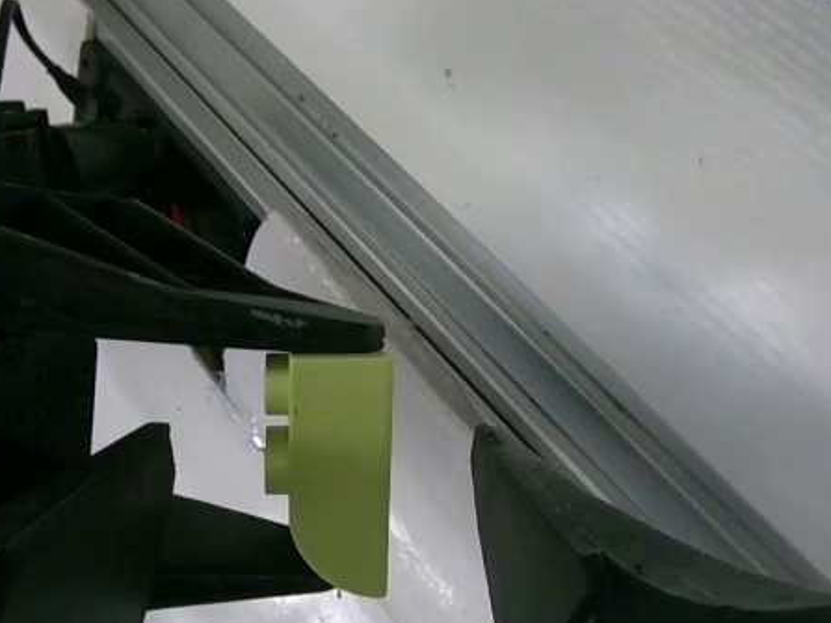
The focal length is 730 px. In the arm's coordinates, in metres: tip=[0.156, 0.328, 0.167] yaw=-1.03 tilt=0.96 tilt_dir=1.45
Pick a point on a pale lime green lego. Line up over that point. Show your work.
Pale lime green lego: pixel (329, 454)
Spot straight below the gripper: (320, 439)
Error right in the picture ≈ 0.011 m
Error up in the picture ≈ 0.004 m
Picture right, in the arm's axes = (cos(yaw), sin(yaw)) = (cos(-1.03), sin(-1.03)) = (0.515, -0.857)
Picture up, in the arm's axes = (-sin(yaw), cos(yaw)) = (0.857, 0.515)
Move = error right · picture right + error up · picture up = 0.011 · (0.515, -0.857) + 0.004 · (0.857, 0.515) = (0.009, -0.007) m
Goal = tip + move = (0.156, 0.328) + (0.009, -0.007) = (0.165, 0.321) m
Length of the move = √(0.009² + (-0.007)²) = 0.011 m
Lined up before the move (within 0.02 m)? 0.011 < 0.02, so yes
